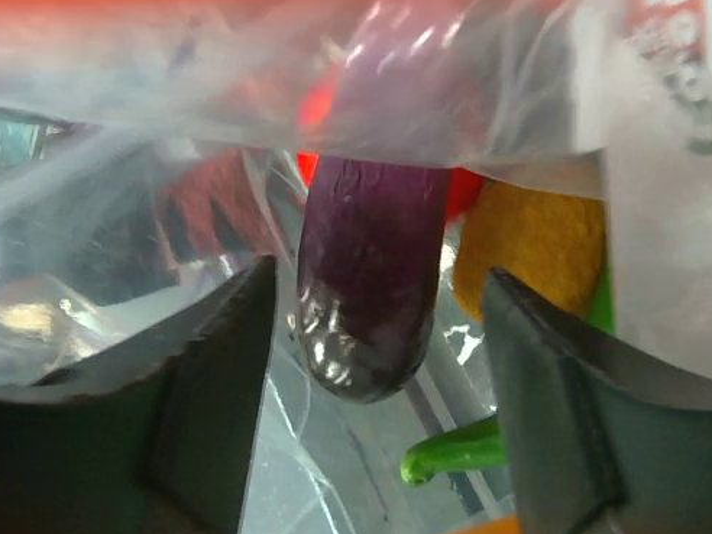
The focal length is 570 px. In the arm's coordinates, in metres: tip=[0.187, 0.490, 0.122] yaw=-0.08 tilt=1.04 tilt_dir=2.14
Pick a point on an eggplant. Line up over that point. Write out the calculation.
Eggplant: pixel (366, 267)
Spot straight below the gripper: (579, 223)
Error right in the picture ≈ -0.010 m
Error up in the picture ≈ -0.001 m
Picture right, in the arm's axes = (cos(yaw), sin(yaw)) = (cos(-0.08), sin(-0.08)) = (0.997, -0.080)
Picture up, in the arm's axes = (-sin(yaw), cos(yaw)) = (0.080, 0.997)
Move = error right · picture right + error up · picture up = -0.010 · (0.997, -0.080) + (-0.001) · (0.080, 0.997) = (-0.010, 0.000) m
Target = tip + move = (0.187, 0.490) + (-0.010, 0.000) = (0.177, 0.490) m
Length of the move = √((-0.010)² + 0.000²) = 0.010 m
Lined up before the move (within 0.02 m)? 0.010 < 0.02, so yes
